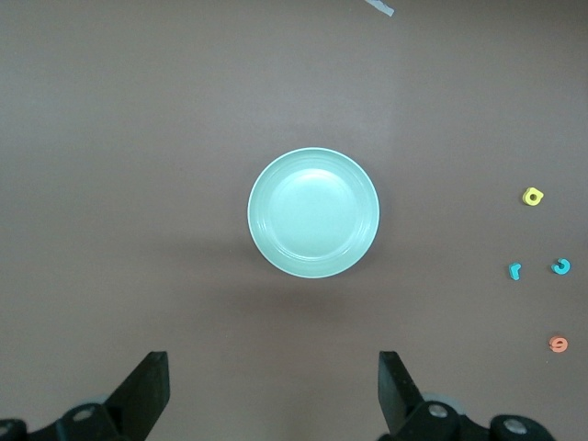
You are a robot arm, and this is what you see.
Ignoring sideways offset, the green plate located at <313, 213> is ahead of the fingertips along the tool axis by 40 centimeters.
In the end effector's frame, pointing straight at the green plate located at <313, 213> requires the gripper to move up.
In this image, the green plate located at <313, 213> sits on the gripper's right.
